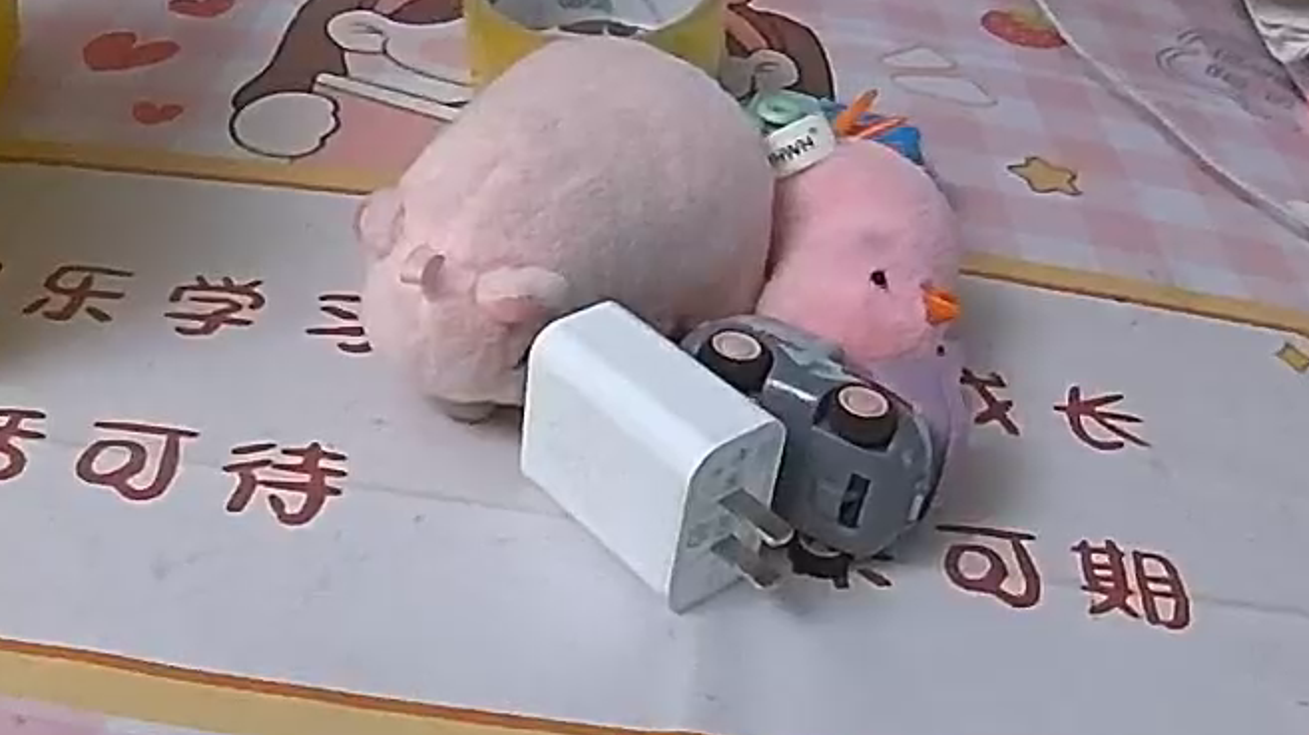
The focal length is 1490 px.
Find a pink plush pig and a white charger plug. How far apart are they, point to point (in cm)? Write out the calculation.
Pink plush pig: at (580, 218), depth ≈ 33.0 cm
White charger plug: at (650, 457), depth ≈ 30.1 cm
Gap in the image plane ≈ 5.5 cm
Depth gap = 33.0 - 30.1 = 2.9 cm
Distance = √(gap in the image plane² + depth gap²) = √(5.5² + 2.9²) = 6.2 cm
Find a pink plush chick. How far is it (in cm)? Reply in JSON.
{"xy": [869, 267], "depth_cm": 35.3}
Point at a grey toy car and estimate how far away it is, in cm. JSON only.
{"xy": [819, 437], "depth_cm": 31.1}
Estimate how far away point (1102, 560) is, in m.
0.339
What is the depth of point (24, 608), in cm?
30.9
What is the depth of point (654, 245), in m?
0.340
